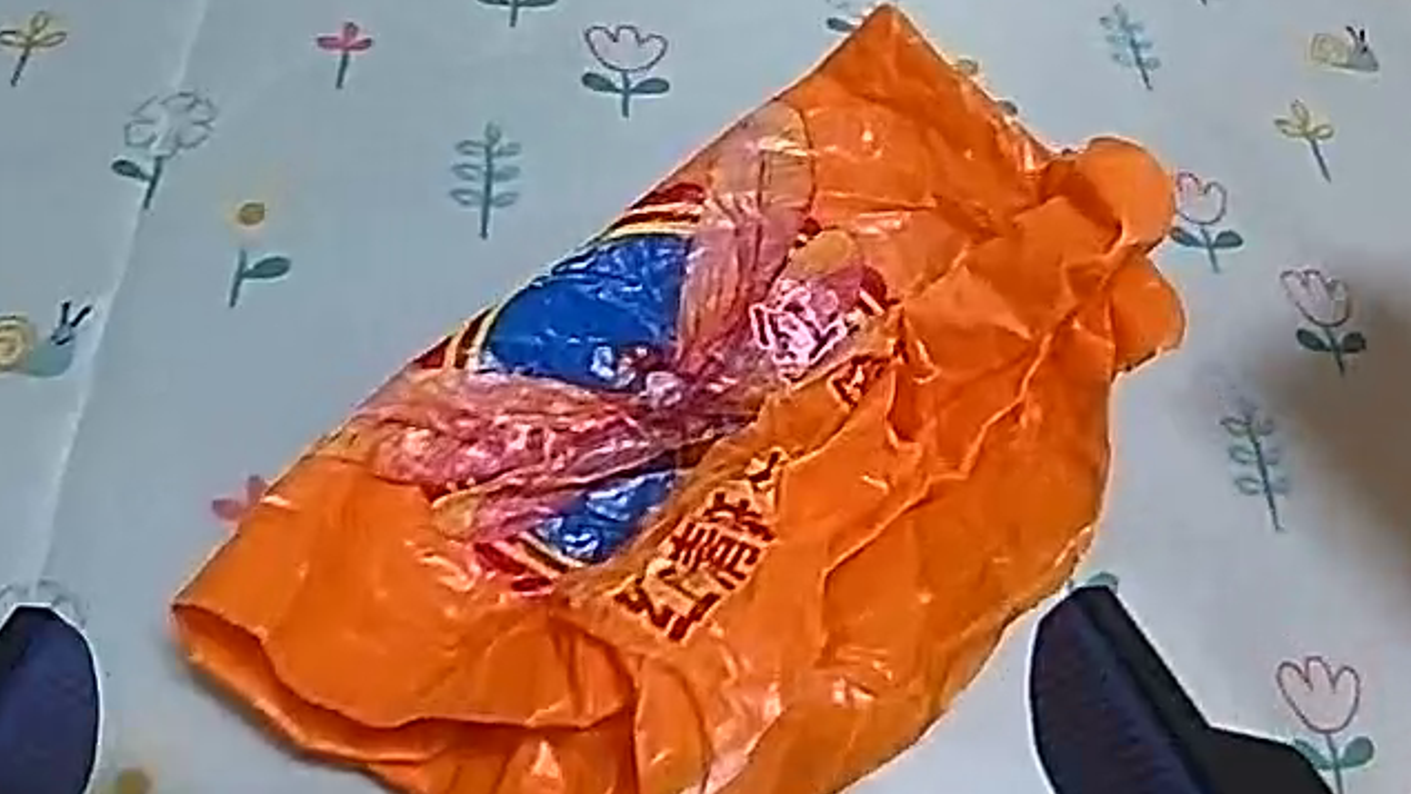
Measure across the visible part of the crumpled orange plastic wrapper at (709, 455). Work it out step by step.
Physical size ~ 8.1 cm
Edge pixels: (561, 261), (923, 735)
Apparent size = sqrt((923 - 561)**2 + (735 - 261)**2) = 596 px
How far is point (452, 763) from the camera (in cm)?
15.3
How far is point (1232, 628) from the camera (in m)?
0.182
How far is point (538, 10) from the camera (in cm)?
26.2
